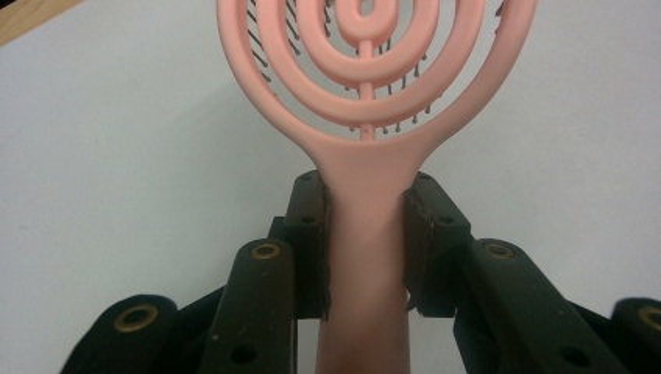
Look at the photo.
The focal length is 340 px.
**How far away does the point at (574, 50) sit from the point where this was shot?**
approx. 210 mm

**Which is farther away in this picture, the point at (145, 59) or the point at (245, 173)?**
the point at (145, 59)

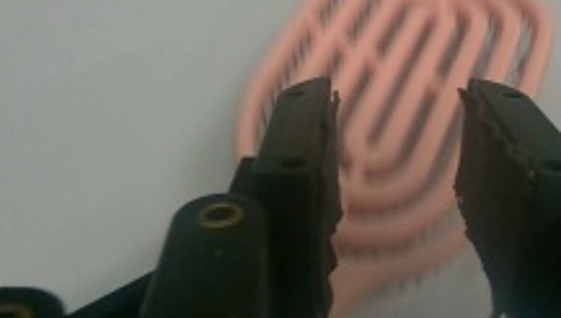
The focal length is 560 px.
**How far away does the point at (249, 16) sit from the point where this was shot?**
approx. 212 mm

**Which is farther away in this picture, the point at (65, 192) or the point at (37, 314)?**
the point at (65, 192)

